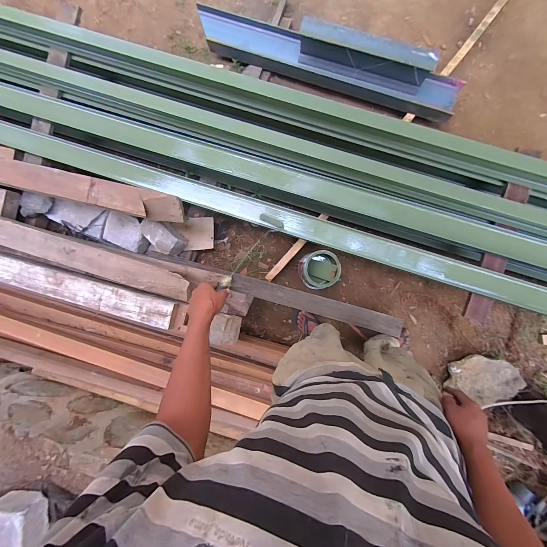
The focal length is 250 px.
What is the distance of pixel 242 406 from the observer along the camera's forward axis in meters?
1.044

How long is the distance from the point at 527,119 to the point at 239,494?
6.190 feet

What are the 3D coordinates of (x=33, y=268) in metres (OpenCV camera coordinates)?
(-0.965, -0.020, 1.020)

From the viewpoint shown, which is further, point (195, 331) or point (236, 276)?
point (236, 276)

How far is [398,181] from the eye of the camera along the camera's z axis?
119.6 centimetres

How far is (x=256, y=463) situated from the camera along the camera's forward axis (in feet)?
0.748

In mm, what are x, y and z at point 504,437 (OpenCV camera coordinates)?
(1129, 798, 1238)

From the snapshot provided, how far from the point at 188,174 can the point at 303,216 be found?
2.087 ft

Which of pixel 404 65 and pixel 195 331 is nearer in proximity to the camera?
pixel 195 331

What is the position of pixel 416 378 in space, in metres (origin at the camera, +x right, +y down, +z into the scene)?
(0.350, 0.257, 0.622)

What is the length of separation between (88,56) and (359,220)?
1.537m

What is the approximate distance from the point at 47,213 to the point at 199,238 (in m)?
0.835

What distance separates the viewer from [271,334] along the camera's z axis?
1354mm

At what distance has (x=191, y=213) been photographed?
1.296 meters

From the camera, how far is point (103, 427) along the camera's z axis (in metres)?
1.073

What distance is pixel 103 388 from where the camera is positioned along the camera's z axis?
3.959 ft

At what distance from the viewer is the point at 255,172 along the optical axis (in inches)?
42.83

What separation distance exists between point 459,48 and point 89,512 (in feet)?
6.558

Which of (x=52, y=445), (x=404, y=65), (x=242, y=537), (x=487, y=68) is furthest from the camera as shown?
(x=487, y=68)

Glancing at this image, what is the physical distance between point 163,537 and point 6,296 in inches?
66.30

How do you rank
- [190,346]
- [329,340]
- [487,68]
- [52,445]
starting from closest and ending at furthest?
[190,346]
[329,340]
[52,445]
[487,68]

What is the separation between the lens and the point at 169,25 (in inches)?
54.99

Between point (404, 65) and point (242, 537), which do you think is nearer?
point (242, 537)
